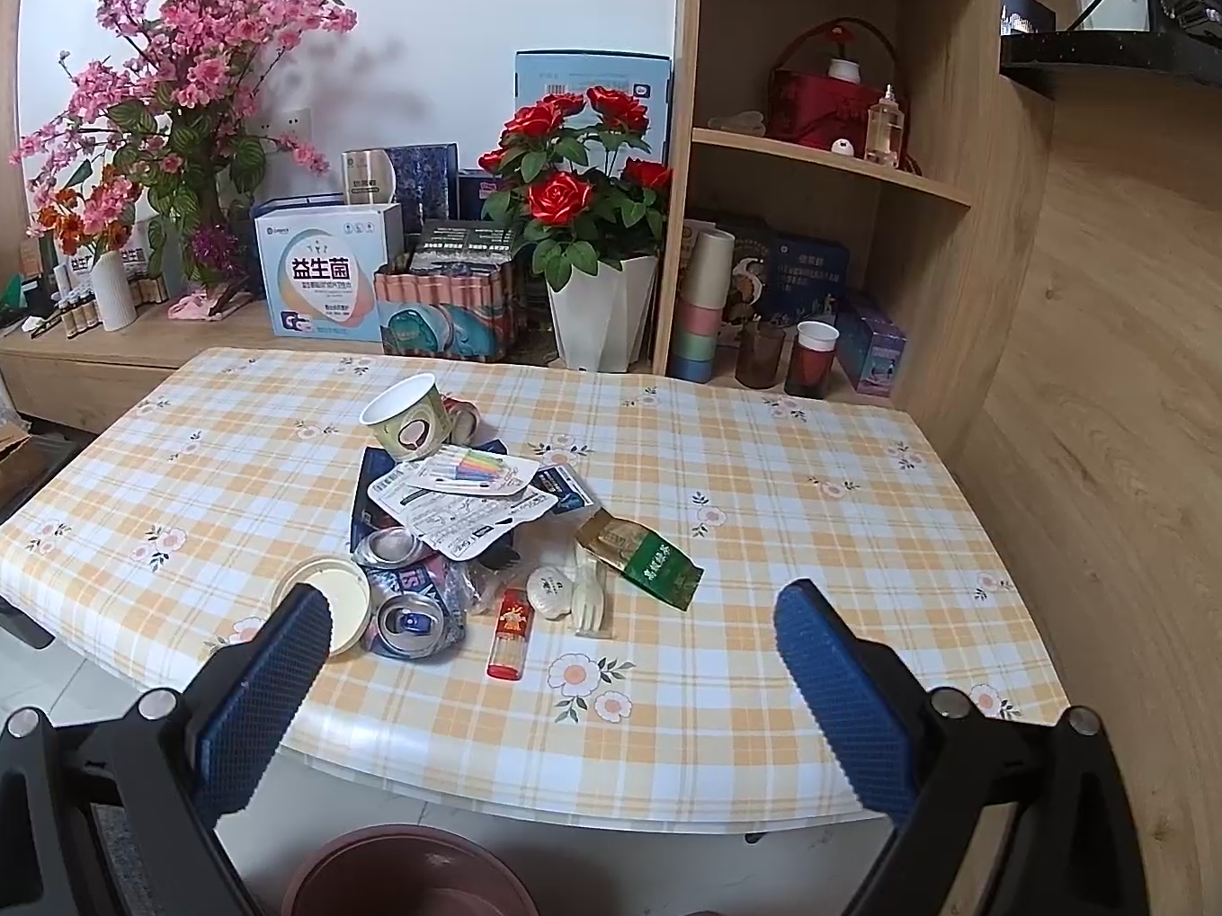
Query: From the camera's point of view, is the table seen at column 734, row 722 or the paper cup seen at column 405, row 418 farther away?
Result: The more distant is the paper cup.
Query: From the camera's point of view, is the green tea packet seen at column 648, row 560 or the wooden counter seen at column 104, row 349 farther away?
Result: The more distant is the wooden counter.
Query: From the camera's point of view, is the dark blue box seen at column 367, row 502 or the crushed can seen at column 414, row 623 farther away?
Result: The more distant is the dark blue box.
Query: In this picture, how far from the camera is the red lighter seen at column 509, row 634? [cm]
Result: About 40.8 cm from the camera.
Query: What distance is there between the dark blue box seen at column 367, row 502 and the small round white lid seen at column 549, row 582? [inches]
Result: About 7.3 in, straight-line.
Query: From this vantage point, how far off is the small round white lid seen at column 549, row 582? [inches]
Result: About 17.4 in from the camera.
